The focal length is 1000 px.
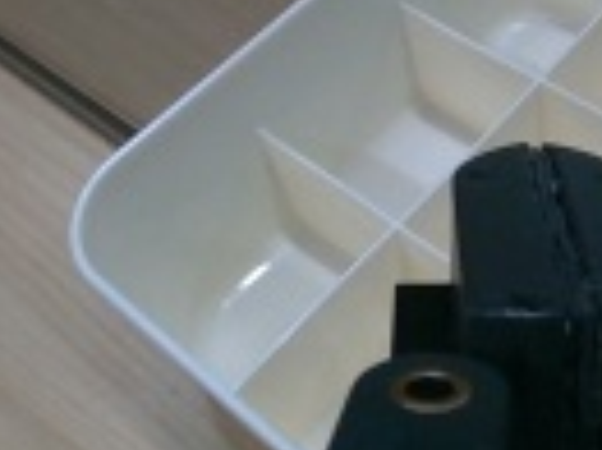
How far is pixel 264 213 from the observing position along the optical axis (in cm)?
32.3

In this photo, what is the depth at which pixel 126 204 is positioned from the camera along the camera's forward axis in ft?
0.91

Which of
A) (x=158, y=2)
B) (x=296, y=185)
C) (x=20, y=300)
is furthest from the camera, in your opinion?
(x=158, y=2)

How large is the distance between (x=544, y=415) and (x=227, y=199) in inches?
9.24

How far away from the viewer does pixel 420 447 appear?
0.212ft

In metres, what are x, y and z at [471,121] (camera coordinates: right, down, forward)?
(0.058, -0.035, 0.330)

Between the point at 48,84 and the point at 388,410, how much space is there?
0.36 metres

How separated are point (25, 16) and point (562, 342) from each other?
1.288 ft

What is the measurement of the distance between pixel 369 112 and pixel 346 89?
0.02 metres

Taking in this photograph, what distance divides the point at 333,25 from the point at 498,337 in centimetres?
23.3

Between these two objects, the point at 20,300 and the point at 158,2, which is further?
the point at 158,2

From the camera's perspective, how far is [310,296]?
32.3 centimetres

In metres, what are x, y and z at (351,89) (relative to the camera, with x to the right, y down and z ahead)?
(0.017, -0.044, 0.321)

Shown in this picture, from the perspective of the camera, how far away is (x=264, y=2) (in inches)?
15.93

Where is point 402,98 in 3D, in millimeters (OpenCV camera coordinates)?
(36, -44, 342)

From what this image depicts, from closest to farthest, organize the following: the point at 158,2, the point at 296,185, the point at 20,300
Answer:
the point at 296,185 → the point at 20,300 → the point at 158,2

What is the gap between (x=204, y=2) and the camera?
16.25 inches

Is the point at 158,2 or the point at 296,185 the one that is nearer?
the point at 296,185

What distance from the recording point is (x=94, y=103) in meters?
0.39

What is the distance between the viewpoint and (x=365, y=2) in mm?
304

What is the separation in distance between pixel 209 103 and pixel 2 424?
12.4 cm

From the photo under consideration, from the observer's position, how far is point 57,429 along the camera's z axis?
0.32 metres
